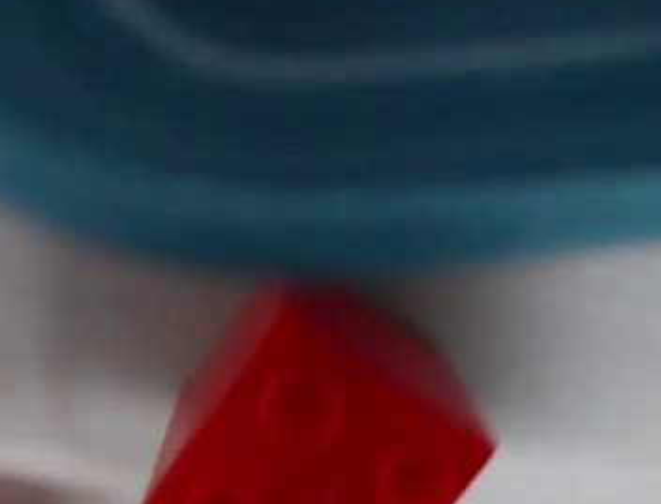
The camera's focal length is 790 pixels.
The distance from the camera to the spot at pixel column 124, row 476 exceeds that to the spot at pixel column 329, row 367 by 4.0 cm.
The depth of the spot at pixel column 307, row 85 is 11.3 cm.
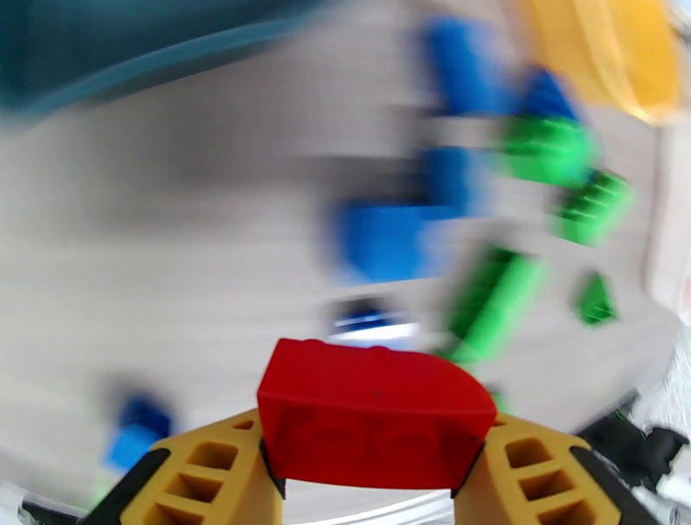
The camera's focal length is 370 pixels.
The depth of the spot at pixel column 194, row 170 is 14.1 cm.
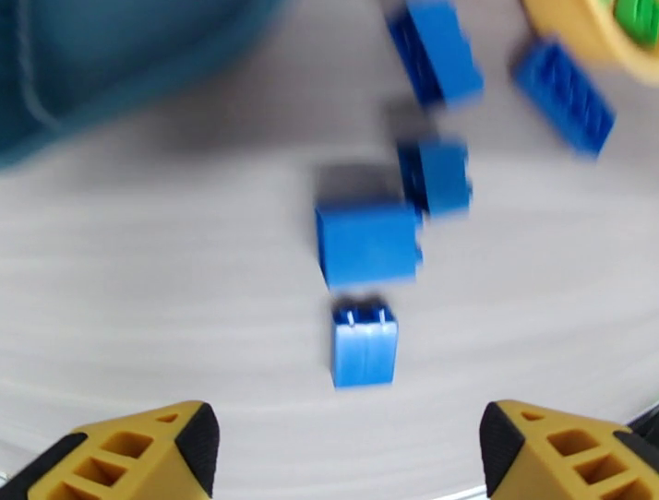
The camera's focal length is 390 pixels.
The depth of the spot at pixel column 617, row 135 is 19.4 cm.
